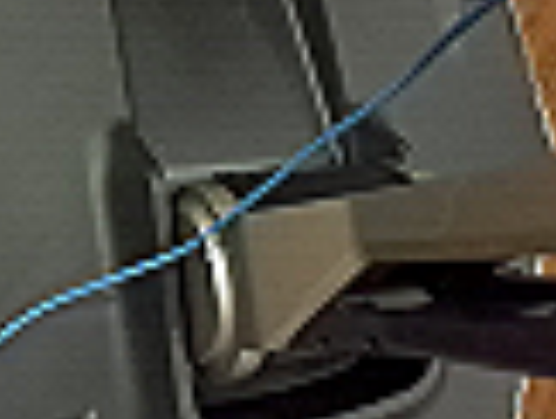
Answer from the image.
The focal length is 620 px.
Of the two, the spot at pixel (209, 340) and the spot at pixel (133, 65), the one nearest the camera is the spot at pixel (209, 340).
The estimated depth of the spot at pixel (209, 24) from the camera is 51.4 centimetres.
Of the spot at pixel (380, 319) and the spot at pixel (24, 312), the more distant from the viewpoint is the spot at pixel (24, 312).
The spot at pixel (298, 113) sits 53.3 centimetres from the camera.
